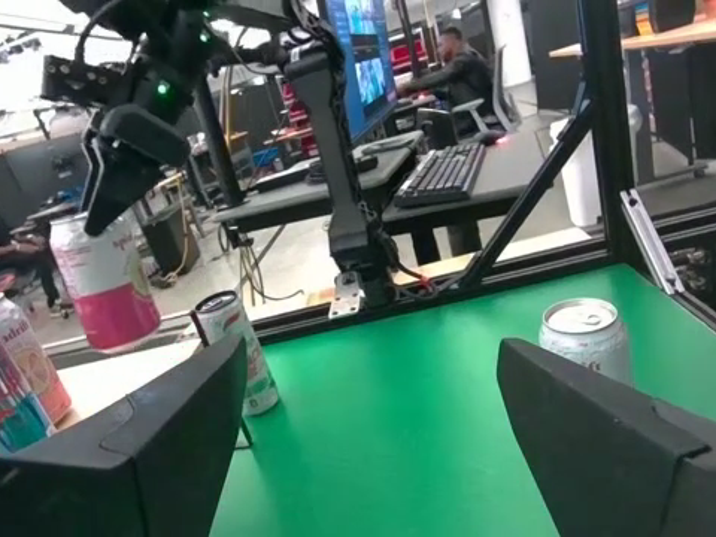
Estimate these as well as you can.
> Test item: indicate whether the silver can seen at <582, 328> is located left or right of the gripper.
Right.
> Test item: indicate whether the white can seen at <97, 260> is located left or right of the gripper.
Left.
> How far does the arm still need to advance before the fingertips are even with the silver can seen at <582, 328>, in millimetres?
236 mm.
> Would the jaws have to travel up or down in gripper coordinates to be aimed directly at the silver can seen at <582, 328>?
Down.
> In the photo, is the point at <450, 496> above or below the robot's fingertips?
Below.
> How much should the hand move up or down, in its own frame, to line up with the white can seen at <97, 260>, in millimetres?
Down 76 mm.
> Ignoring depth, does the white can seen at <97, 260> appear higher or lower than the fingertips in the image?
Higher.
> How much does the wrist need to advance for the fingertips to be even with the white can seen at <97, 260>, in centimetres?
29.6 cm.
